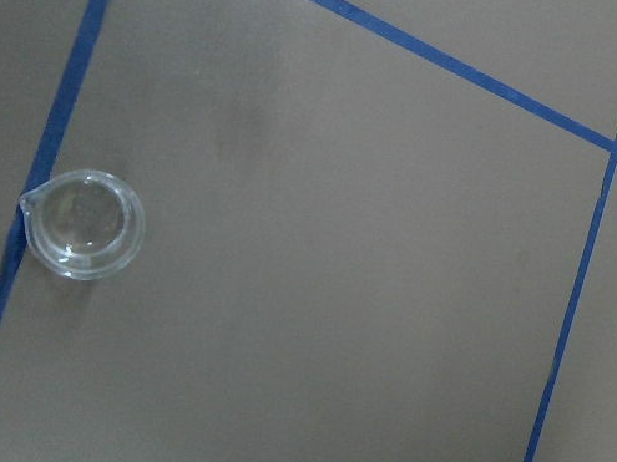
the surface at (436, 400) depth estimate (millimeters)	427
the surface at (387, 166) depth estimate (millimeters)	390
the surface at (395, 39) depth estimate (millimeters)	382
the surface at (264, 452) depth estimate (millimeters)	378
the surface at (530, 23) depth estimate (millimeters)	424
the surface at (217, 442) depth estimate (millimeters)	365
